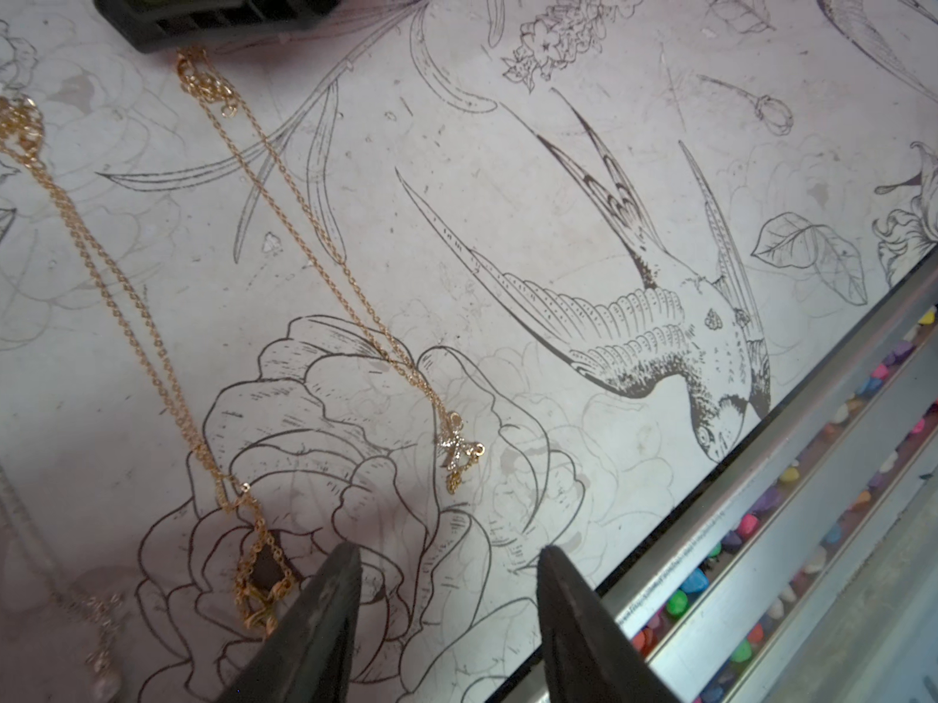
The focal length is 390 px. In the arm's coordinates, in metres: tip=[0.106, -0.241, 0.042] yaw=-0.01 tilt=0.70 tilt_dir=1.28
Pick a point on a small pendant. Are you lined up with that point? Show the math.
Small pendant: at (458, 447)
Spot straight below the gripper: (427, 530)
Offset right in the picture ≈ 0.010 m
Offset up in the picture ≈ 0.024 m
Picture right, in the arm's axes = (cos(yaw), sin(yaw)) = (cos(-0.01), sin(-0.01)) = (1.000, -0.010)
Picture up, in the arm's axes = (-sin(yaw), cos(yaw)) = (0.010, 1.000)
Move = offset right × picture right + offset up × picture up = 0.010 × (1.000, -0.010) + 0.024 × (0.010, 1.000) = (0.010, 0.024) m
Goal = tip + move = (0.106, -0.241) + (0.010, 0.024) = (0.116, -0.217) m
Distance to move = √(0.010² + 0.024²) = 0.026 m
Lined up (within 0.02 m)? 0.026 ≥ 0.02, so no
